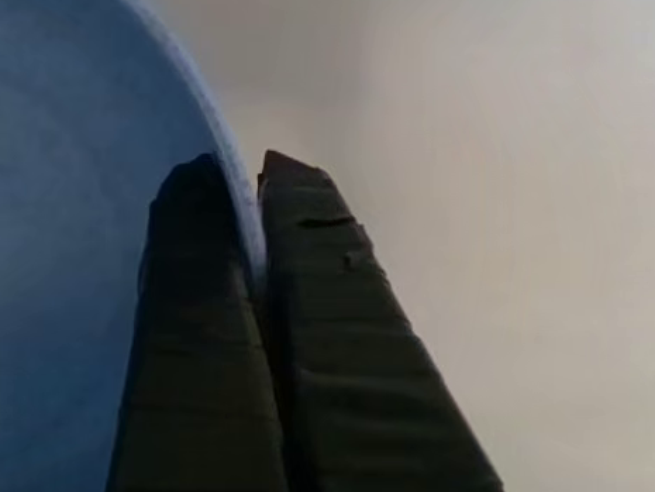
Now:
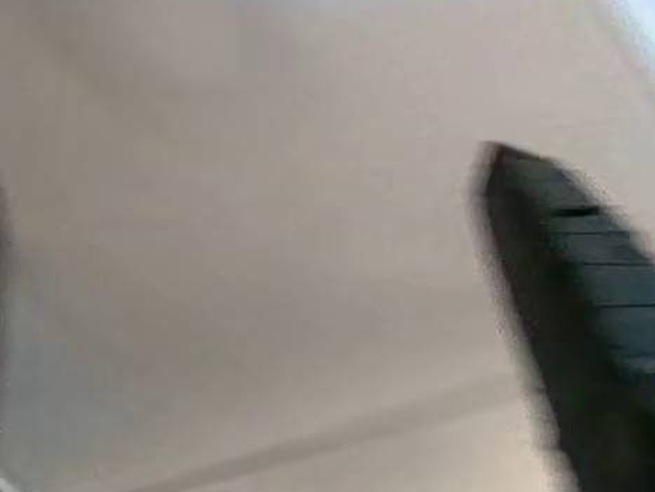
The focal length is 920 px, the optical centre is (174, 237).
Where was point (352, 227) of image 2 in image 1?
[581, 414]
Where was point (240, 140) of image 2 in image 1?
[478, 277]
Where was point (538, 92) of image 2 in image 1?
out of view
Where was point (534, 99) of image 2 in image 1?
out of view
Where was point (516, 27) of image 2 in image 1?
out of view
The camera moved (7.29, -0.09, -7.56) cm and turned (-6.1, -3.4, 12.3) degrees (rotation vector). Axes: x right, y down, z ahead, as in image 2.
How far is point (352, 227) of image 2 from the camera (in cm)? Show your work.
Same point in image 1: (581, 414)
Lens distortion: small
Corrected for the turn = (581, 414) rotated by (6.1, 3.4, -12.3) degrees = (662, 221)
Shift in x = 662 - 352 = 310 px
Pixels from centre = 662 - 174 = 488 px
Depth = (focal length · move right - pixels from centre · move ahead) / shift = (920 · 7.29 - 488 · (-7.56)) / 310 = (6706.8 - (-3689.28)) / 310 = 10396.08 / 310 = 33.5 cm
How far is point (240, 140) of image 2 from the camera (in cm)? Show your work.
Same point in image 1: (478, 277)
Lens distortion: small
Corrected for the turn = (478, 277) rotated by (6.1, 3.4, -12.3) degrees = (532, 106)
Shift in x = 532 - 240 = 292 px
Pixels from centre = 532 - 174 = 358 px
Depth = (focal length · move right - pixels from centre · move ahead) / shift = (920 · 7.29 - 358 · (-7.56)) / 292 = (6706.8 - (-2706.48)) / 292 = 9413.28 / 292 = 32.2 cm
